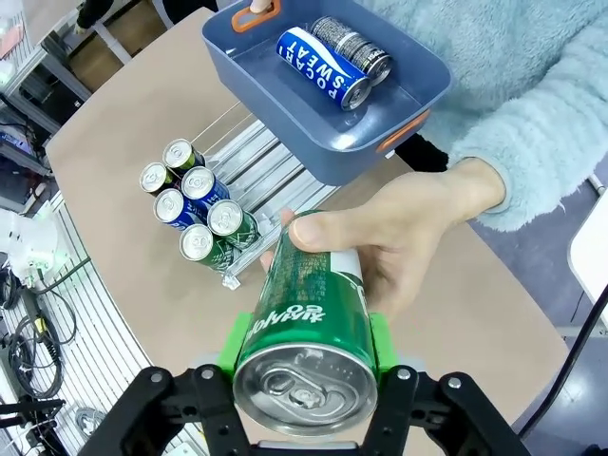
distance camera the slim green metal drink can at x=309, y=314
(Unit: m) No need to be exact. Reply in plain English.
0.11 metres from the camera.

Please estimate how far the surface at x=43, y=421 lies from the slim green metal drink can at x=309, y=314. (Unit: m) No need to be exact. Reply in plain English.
Approximately 1.10 metres.

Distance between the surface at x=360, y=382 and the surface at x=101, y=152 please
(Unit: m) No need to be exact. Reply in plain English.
About 0.81 metres apart.

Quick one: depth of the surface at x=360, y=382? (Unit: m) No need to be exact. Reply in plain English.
Estimated at 0.10 metres.

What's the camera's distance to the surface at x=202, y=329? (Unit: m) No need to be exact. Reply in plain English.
It's about 0.57 metres away.

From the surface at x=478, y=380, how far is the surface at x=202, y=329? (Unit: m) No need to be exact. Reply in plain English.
approx 0.49 metres

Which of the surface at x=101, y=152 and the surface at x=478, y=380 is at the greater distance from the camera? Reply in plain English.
The surface at x=101, y=152.

